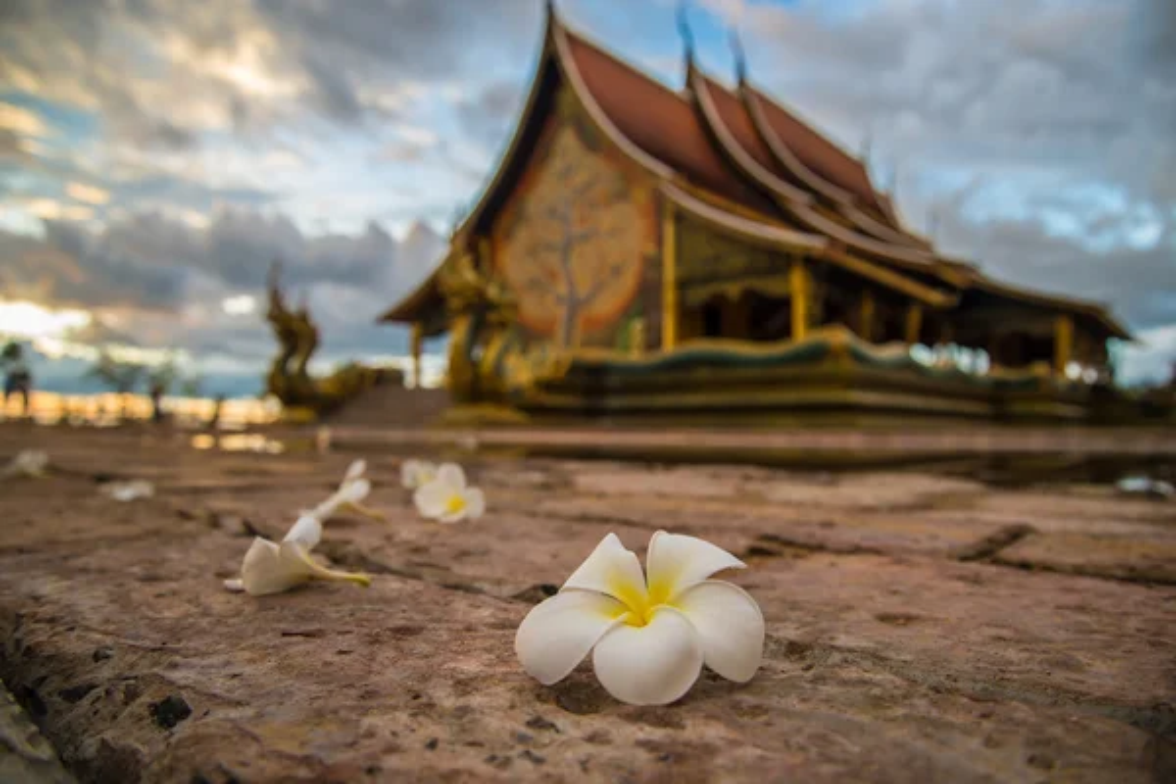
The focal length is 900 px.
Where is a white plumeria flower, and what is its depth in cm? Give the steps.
Location: (645, 622)
Opposite edges: (516, 636), (759, 610)
Apparent size = sqrt((759 - 516)^2 + (636 - 610)^2) = 244 px
Actual size ≈ 7.1 cm
Depth = focal length * actual size / apparent size = 900 * 7.1 / 244 = 26.2 cm
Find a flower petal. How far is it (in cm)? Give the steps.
Location: (563, 632)
Opposite edges: (524, 665), (608, 596)
Apparent size = sqrt((608 - 524)^2 + (665 - 596)^2) = 109 px
Actual size ≈ 3.2 cm
Depth = focal length * actual size / apparent size = 900 * 3.2 / 109 = 26.4 cm
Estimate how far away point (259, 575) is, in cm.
30.3
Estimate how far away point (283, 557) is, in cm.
30.3
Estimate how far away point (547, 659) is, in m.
0.26
